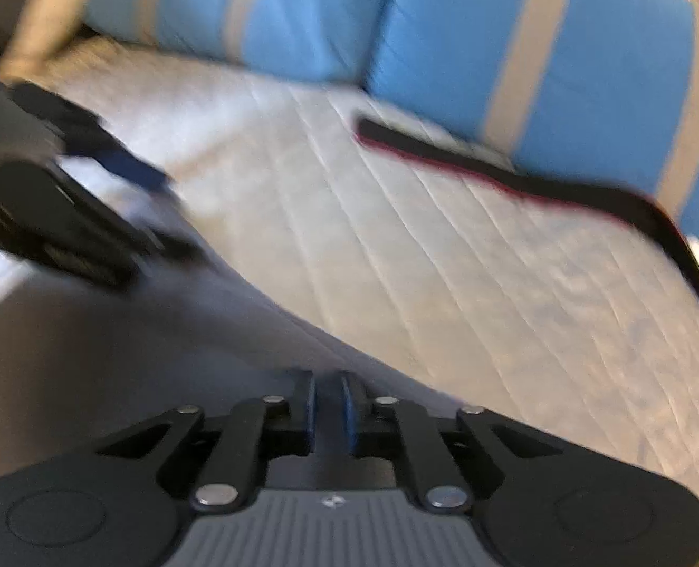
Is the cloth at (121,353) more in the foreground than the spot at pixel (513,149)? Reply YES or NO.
YES.
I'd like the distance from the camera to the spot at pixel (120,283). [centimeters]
15.5 centimeters.
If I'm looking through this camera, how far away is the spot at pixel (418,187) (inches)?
14.3 inches.
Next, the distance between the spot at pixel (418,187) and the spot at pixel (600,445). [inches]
10.7 inches.
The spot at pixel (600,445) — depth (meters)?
0.192 meters.
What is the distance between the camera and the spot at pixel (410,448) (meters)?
0.071 meters.
